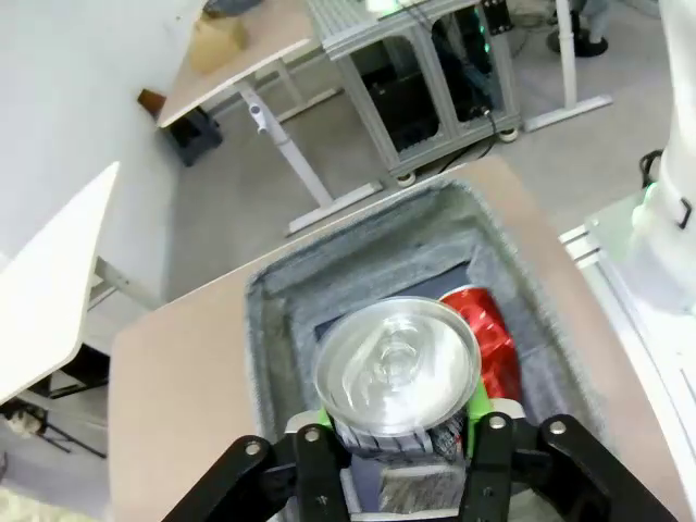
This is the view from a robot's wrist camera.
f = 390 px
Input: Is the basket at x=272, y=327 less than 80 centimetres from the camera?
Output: yes
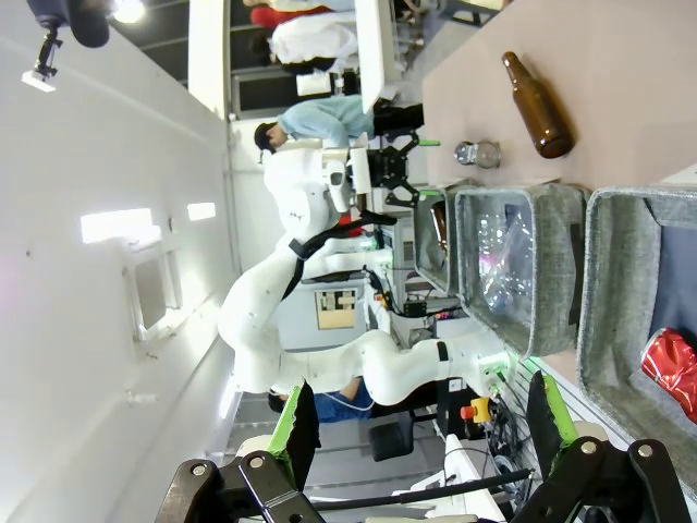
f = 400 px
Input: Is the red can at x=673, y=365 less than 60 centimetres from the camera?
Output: yes
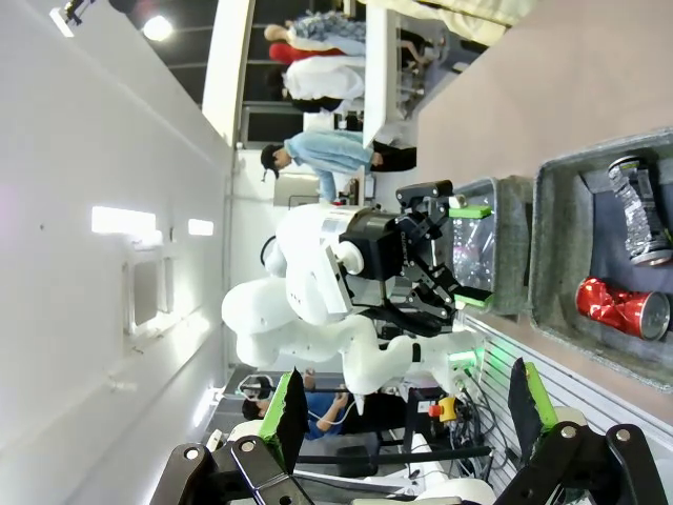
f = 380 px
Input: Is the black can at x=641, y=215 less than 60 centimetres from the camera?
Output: yes
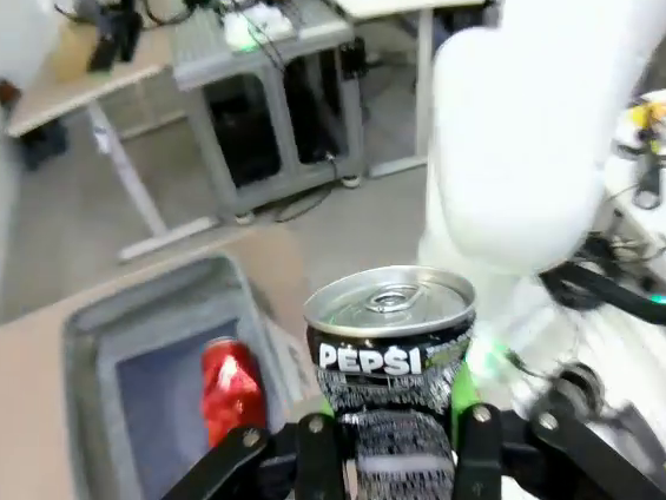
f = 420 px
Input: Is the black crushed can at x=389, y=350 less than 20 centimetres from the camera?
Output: yes
